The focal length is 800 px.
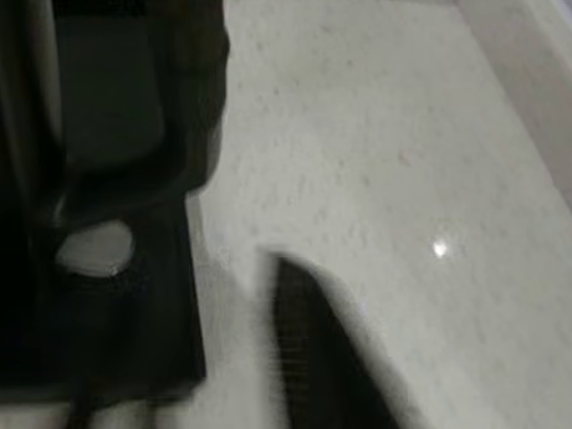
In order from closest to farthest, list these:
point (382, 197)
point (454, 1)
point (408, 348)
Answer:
1. point (408, 348)
2. point (382, 197)
3. point (454, 1)

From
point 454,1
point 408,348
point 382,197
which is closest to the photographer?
point 408,348

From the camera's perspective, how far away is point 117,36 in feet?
1.343

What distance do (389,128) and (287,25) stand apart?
8.8 cm

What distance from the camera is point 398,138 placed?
16.08 inches

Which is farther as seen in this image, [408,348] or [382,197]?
[382,197]

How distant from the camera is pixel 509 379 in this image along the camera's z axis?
0.325 m

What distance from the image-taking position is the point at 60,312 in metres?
0.291

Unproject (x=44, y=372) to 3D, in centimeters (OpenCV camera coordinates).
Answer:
(-8.5, 5.6, 27.4)

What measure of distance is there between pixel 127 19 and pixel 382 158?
0.482 ft

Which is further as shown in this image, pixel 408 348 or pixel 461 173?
pixel 461 173

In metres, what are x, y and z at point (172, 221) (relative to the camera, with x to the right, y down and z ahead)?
(-0.046, 0.003, 0.327)

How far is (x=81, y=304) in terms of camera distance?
11.61 inches

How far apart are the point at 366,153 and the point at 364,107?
32 mm

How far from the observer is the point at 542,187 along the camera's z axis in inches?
15.76

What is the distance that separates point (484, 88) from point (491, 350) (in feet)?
0.528

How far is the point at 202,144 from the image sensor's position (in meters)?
0.234

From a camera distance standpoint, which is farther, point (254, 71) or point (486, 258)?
point (254, 71)

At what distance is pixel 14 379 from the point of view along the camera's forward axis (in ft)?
0.887

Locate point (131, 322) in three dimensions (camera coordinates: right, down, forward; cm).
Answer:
(-5.7, 4.0, 29.4)

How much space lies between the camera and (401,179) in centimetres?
39.0

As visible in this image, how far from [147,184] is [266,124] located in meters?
0.160

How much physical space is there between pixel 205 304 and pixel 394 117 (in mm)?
151
